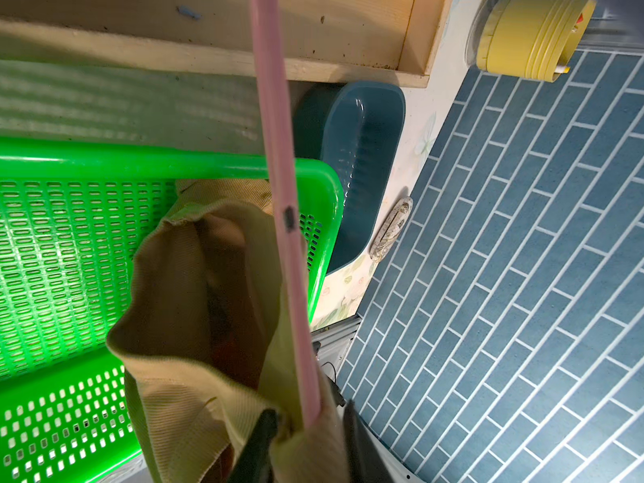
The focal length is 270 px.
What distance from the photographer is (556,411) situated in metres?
0.581

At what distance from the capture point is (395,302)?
31.31 inches

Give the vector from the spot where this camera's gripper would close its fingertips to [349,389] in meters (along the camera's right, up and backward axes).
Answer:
(0.098, -0.414, -0.802)

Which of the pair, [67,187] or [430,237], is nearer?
[67,187]

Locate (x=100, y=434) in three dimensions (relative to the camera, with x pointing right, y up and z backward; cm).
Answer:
(-21.0, -17.0, -23.4)

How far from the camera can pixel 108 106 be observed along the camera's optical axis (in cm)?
19.9

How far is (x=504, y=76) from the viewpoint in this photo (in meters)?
0.641

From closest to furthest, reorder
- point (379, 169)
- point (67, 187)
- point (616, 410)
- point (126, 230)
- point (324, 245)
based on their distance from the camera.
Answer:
point (67, 187), point (126, 230), point (324, 245), point (379, 169), point (616, 410)

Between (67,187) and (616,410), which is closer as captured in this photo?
(67,187)

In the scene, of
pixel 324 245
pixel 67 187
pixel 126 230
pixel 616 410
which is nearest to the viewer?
pixel 67 187

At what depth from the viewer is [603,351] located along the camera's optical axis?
54.3 centimetres

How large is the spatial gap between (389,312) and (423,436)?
1.088 feet

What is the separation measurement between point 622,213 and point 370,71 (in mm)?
564

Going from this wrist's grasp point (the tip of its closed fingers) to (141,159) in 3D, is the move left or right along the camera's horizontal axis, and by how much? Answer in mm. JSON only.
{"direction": "left", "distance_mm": 100}

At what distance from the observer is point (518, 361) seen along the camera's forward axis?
0.622m

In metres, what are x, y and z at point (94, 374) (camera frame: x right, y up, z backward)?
(-0.233, -0.127, -0.257)

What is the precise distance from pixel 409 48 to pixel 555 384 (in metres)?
0.678

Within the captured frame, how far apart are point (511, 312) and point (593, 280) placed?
14.9 centimetres

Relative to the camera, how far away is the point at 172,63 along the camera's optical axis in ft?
0.605

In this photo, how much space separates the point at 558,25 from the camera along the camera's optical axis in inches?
18.53

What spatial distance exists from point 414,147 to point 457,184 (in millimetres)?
182

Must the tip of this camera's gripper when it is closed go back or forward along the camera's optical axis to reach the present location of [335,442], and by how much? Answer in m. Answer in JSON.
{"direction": "back", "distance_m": 0.024}

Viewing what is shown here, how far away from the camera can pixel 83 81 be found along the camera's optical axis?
184 millimetres

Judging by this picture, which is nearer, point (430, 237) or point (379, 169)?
point (379, 169)

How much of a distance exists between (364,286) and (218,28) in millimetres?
638

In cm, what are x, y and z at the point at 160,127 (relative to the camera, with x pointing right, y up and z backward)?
(-13.8, 9.0, -22.9)

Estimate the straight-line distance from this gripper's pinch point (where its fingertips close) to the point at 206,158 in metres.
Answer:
0.159
